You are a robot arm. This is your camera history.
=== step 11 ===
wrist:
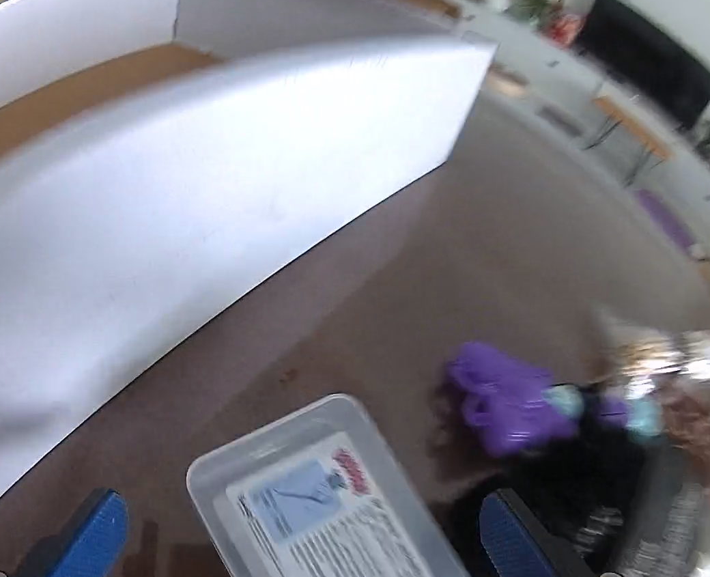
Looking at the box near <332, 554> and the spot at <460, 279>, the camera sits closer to the box near <332, 554>.
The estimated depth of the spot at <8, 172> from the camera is 6 cm.
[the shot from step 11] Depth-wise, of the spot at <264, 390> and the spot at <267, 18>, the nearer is the spot at <264, 390>.
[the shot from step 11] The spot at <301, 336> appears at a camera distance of 17 cm.
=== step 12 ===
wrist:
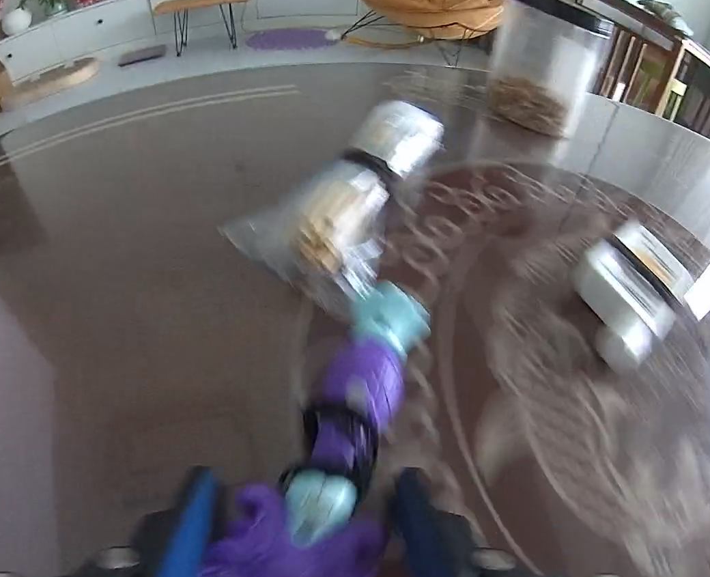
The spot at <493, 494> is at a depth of 12 cm.
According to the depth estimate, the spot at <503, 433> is 14 cm from the camera.
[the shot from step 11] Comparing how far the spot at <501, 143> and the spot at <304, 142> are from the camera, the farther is the spot at <501, 143>.
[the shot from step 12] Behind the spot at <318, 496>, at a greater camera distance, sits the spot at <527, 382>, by 7 cm.
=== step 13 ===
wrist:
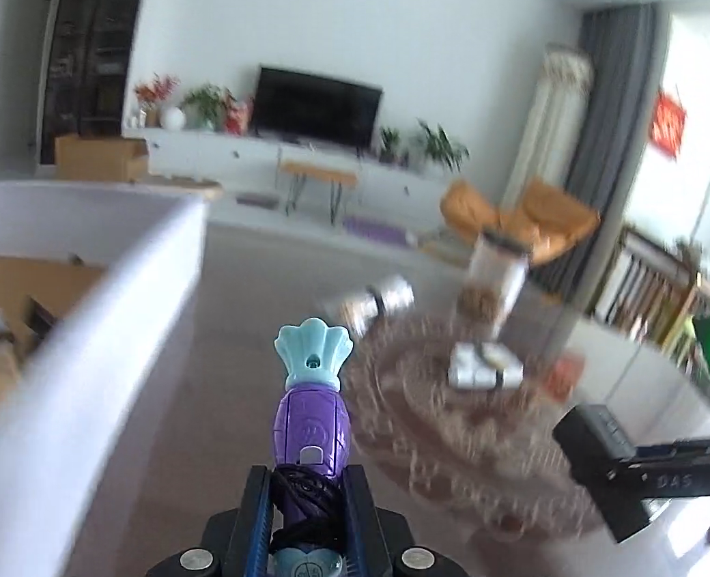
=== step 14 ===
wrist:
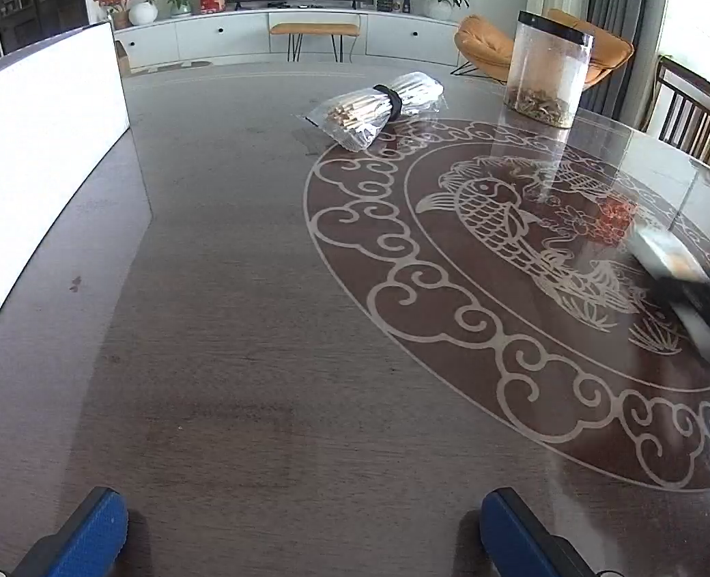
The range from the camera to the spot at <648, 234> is 21 cm.
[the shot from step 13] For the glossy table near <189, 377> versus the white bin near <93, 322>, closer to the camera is the white bin.
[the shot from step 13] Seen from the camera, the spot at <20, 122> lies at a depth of 288 cm.
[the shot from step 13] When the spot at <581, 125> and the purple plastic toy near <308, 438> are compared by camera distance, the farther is the spot at <581, 125>.
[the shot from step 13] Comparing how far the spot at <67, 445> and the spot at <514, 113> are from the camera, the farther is the spot at <514, 113>.
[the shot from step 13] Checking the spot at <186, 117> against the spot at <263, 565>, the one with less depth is the spot at <263, 565>.
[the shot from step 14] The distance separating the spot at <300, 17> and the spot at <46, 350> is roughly 276 cm.
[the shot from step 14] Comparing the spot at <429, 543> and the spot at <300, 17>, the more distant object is the spot at <300, 17>.
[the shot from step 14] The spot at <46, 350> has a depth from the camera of 14 cm.
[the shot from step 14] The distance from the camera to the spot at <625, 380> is 16 cm.
